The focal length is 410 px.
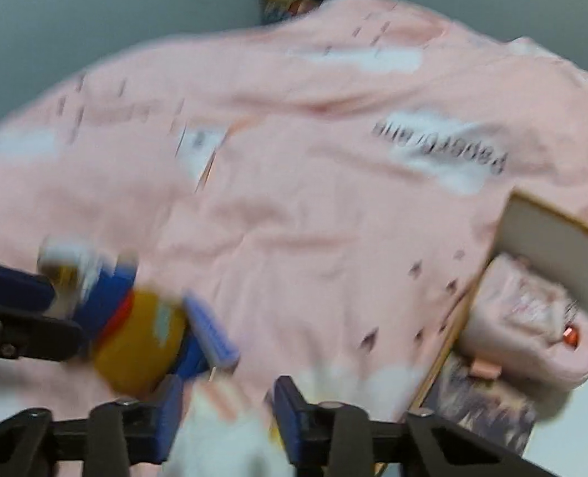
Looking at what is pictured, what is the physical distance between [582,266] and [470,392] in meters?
0.139

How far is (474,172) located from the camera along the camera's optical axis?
465 millimetres

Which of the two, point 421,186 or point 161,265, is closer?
point 161,265

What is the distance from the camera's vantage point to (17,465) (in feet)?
0.173

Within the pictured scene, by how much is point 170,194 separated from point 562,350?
14.50 inches

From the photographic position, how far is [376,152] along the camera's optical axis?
489 millimetres

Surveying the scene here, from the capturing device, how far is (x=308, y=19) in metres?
0.738

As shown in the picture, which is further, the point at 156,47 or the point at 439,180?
the point at 156,47

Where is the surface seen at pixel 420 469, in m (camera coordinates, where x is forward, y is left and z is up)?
(0.068, -0.026, -0.042)

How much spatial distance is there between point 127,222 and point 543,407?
383mm

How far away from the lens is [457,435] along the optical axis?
7.7 centimetres

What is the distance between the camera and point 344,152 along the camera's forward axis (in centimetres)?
47.2

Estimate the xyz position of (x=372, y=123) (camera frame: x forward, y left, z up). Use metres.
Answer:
(0.524, -0.105, 0.150)

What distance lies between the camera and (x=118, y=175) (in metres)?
0.356

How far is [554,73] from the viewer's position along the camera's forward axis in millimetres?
509

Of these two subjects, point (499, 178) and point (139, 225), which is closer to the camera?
point (139, 225)

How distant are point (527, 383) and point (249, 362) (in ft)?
0.724

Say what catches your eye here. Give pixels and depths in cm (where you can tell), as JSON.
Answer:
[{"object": "pink pouch", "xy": [526, 324], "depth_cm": 26.4}, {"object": "blurred white soft toy", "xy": [230, 444]}]
